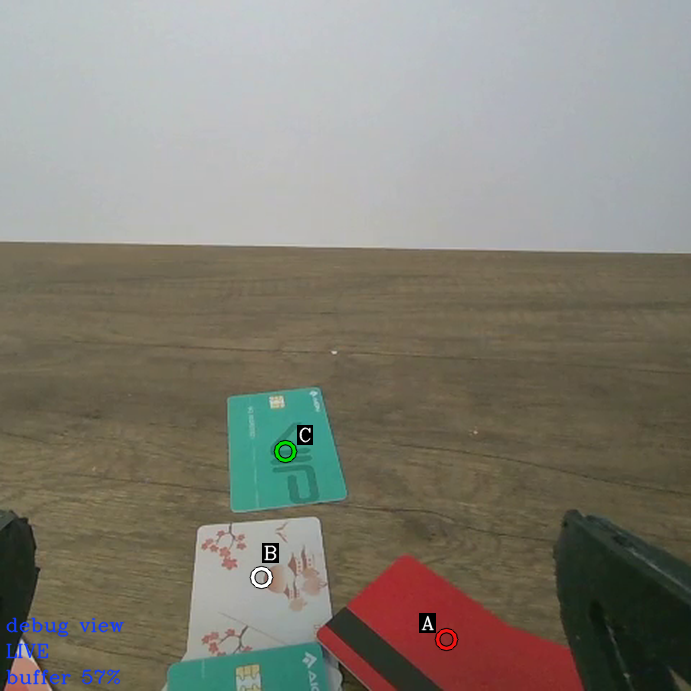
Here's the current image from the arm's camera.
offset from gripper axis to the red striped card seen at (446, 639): 55 millimetres to the right; 108 millimetres down.
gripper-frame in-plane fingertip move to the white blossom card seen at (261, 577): 13 millimetres to the left; 110 millimetres down.
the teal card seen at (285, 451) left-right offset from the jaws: 4 millimetres to the left.
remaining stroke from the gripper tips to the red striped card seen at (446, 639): 65 millimetres.
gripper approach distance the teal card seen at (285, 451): 167 millimetres.
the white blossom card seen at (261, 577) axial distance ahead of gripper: 94 millimetres.
